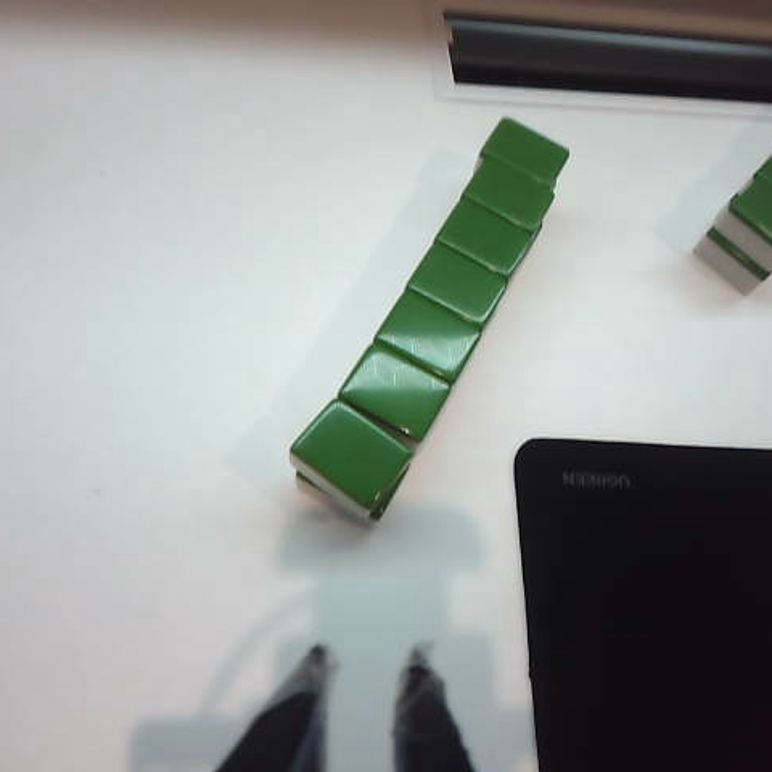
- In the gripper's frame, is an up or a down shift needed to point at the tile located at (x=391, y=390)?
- The gripper should go down.
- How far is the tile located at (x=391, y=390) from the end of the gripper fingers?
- 0.237 m from the fingertips.
